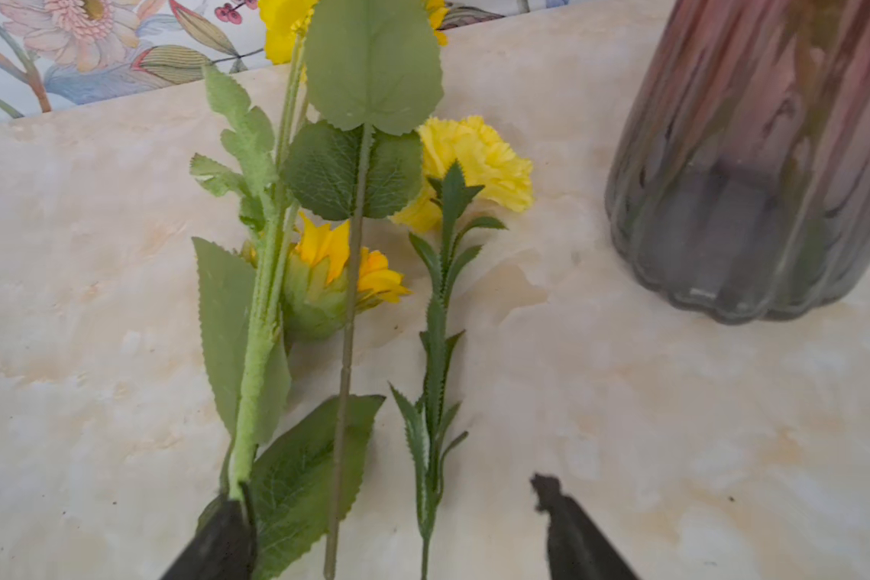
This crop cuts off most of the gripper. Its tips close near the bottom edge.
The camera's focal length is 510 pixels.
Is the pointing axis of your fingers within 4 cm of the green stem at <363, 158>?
Yes

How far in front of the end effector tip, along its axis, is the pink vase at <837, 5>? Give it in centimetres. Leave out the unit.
8.9

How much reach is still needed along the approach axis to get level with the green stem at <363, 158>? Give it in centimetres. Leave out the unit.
18.4

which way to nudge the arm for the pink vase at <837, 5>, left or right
right

